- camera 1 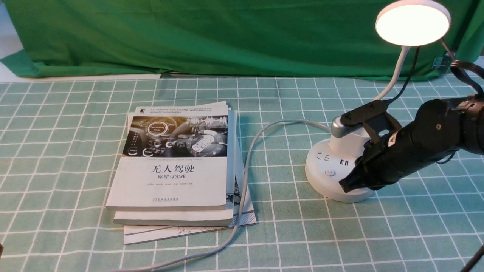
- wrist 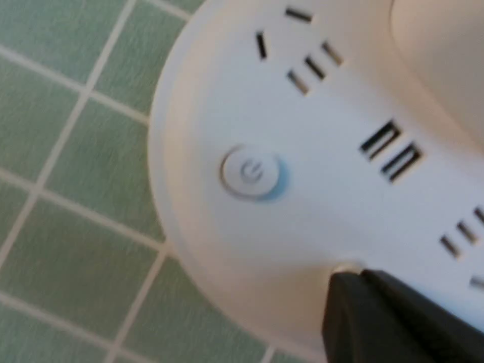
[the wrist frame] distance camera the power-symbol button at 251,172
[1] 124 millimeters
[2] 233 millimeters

[1]

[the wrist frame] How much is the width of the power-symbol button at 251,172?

16 millimeters.

